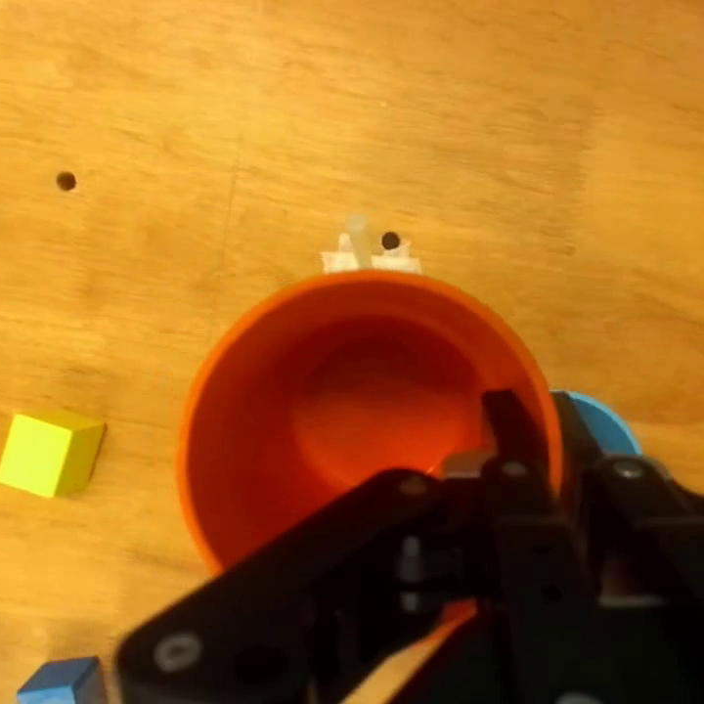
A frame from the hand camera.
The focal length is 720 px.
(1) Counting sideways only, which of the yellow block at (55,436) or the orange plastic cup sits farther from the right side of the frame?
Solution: the yellow block
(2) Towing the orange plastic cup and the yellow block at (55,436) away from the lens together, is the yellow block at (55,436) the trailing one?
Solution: no
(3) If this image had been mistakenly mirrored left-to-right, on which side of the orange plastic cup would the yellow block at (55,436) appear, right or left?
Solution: right
